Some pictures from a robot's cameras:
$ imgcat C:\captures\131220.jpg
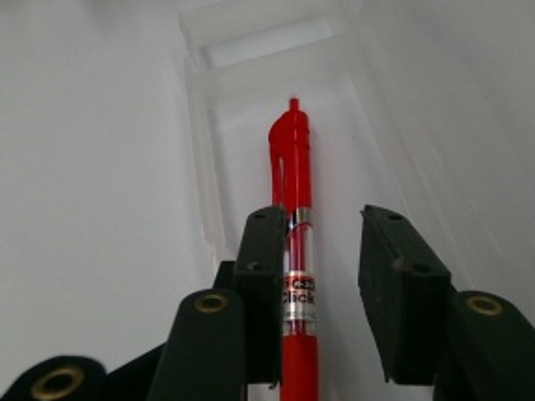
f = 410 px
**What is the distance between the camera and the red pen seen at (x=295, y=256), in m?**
0.120 m.

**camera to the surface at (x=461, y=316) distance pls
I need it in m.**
0.065 m.

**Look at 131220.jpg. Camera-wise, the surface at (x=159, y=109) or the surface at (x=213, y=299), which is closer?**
The surface at (x=213, y=299).

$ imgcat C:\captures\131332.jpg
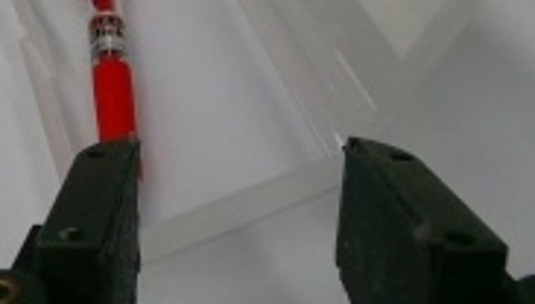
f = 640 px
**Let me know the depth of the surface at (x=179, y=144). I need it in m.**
0.182 m.

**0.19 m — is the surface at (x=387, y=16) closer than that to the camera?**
Yep.

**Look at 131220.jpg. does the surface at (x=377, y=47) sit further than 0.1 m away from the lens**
Yep.

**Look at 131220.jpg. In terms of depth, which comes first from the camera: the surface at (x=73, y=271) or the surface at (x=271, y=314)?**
The surface at (x=271, y=314).

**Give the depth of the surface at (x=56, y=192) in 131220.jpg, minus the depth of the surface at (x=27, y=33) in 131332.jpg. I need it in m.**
-0.027 m.

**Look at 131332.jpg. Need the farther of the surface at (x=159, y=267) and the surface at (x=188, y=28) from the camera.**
The surface at (x=188, y=28).

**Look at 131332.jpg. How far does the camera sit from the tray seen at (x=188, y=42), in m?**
0.200 m.

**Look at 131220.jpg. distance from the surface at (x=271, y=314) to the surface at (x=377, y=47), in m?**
0.151 m.

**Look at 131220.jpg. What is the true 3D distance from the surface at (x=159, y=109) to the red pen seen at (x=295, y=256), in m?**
0.110 m.

